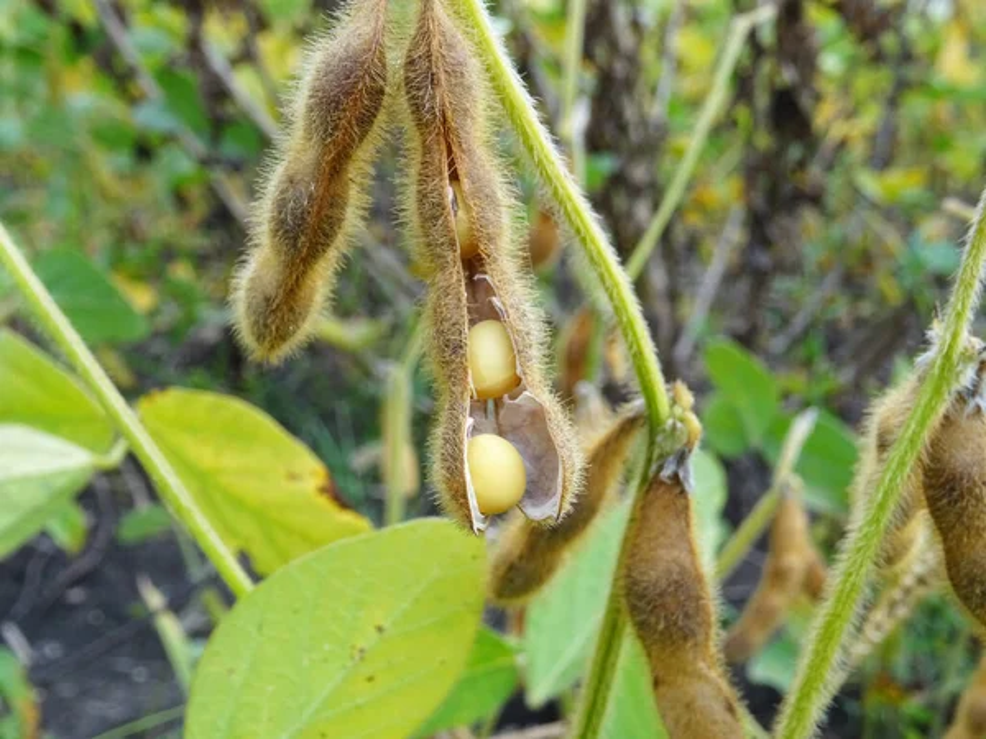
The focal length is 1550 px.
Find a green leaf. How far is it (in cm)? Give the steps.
Position in the image: (248, 475)
Edge pixels: (153, 393), (329, 542)
Apparent span = sqrt((329 - 153)^2 + (542 - 393)^2) = 231 px
Physical span: about 3.5 cm
Depth = focal length * physical span / apparent span = 1550 * 3.5 / 231 = 23.5 cm
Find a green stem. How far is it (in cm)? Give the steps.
Position in the image: (766, 498)
Edge pixels: (720, 582), (814, 409)
Apparent span = sqrt((814 - 720)^2 + (582 - 409)^2) = 197 px
Physical span: about 3.5 cm
Depth = focal length * physical span / apparent span = 1550 * 3.5 / 197 = 27.5 cm
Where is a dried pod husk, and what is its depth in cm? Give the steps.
Position in the image: (552, 544)
Edge pixels: (497, 601), (643, 409)
Apparent span = sqrt((643 - 497)^2 + (601 - 409)^2) = 241 px
Physical span: about 3.1 cm
Depth = focal length * physical span / apparent span = 1550 * 3.1 / 241 = 19.9 cm
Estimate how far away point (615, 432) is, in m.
0.196
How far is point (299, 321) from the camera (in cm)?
19.1
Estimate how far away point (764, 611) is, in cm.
29.0
